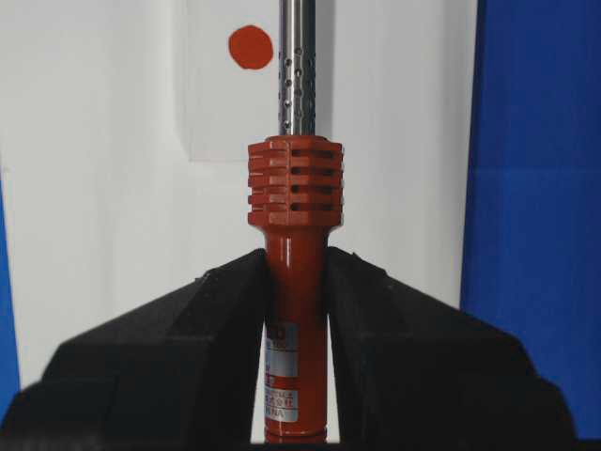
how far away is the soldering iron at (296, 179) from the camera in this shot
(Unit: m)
0.146
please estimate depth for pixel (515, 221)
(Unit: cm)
33.0
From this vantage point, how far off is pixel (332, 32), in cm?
29.4
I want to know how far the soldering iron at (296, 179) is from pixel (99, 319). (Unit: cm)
19.6
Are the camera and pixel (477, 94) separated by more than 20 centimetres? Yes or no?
Yes.
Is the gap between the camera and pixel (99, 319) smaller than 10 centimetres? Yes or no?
No.
